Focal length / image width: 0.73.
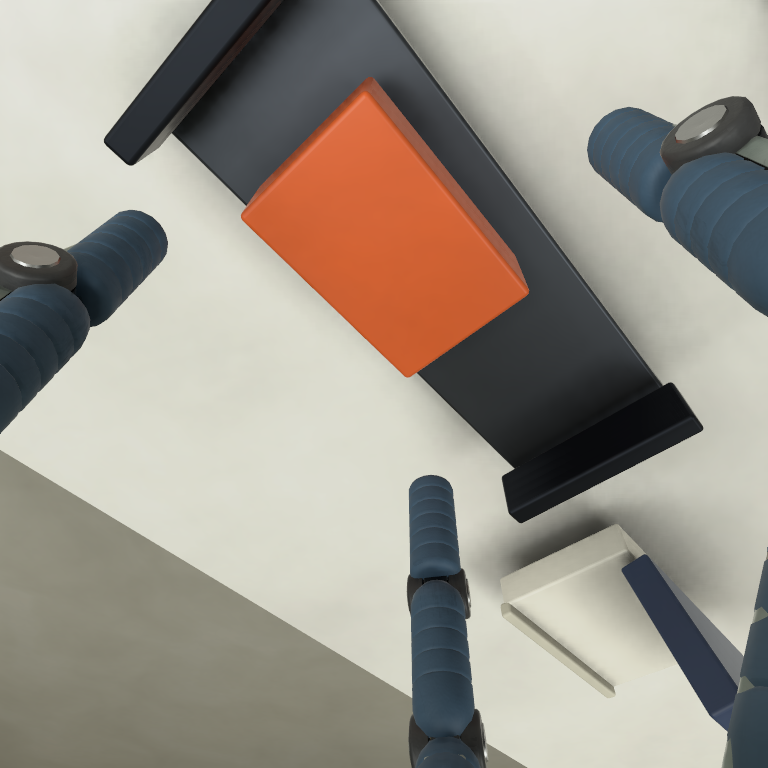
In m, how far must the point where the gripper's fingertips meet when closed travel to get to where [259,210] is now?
0.065

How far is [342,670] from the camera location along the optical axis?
6.472 feet

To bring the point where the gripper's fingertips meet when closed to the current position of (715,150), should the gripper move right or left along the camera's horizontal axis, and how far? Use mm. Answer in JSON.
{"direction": "right", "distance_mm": 52}

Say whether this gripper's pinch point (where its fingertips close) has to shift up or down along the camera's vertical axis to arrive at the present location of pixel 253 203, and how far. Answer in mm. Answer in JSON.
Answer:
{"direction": "up", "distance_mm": 41}

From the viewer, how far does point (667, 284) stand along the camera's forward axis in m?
0.288

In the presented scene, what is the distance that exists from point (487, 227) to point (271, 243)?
0.080 metres

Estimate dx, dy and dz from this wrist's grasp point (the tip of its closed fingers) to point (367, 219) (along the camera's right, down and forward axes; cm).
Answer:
(-0.8, -3.6, 2.8)

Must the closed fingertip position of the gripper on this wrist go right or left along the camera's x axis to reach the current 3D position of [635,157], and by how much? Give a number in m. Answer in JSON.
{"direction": "right", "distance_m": 0.047}

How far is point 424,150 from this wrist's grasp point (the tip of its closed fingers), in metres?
0.068

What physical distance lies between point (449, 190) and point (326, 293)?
0.057 meters

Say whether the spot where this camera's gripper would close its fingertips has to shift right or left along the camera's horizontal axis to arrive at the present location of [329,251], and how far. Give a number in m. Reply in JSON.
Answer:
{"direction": "left", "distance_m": 0.022}

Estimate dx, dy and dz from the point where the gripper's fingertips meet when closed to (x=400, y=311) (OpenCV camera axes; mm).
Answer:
(4, -7, 48)

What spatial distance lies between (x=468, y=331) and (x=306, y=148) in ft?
0.286

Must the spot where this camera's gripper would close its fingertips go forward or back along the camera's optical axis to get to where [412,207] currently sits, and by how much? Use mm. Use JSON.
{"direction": "forward", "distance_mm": 25}

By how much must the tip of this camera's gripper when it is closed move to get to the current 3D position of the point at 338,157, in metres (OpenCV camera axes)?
(-0.017, -0.052, 0.017)

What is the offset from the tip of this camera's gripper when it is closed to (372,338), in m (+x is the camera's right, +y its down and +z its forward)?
(-0.007, 0.003, 0.055)

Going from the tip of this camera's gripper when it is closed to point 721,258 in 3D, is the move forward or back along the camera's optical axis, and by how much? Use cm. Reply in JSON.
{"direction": "back", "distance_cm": 8.5}

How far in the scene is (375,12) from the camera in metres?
0.199

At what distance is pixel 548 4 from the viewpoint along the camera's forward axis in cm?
22.1

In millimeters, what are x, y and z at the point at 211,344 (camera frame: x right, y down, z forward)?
(-96, -22, 316)
